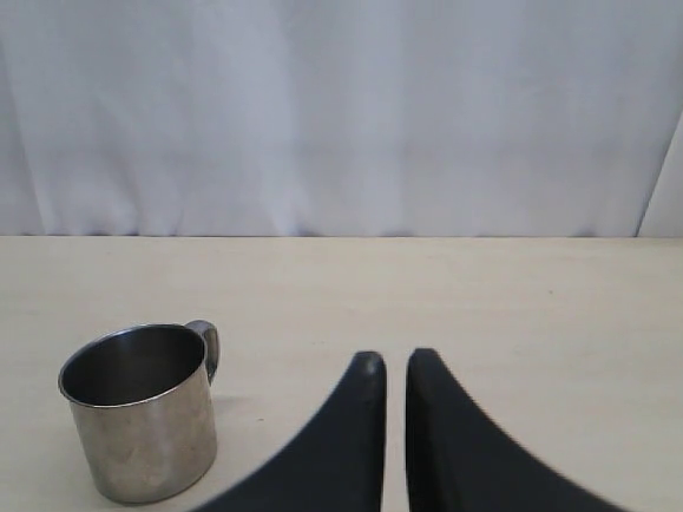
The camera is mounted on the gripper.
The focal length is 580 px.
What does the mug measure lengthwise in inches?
Approximately 4.4 in

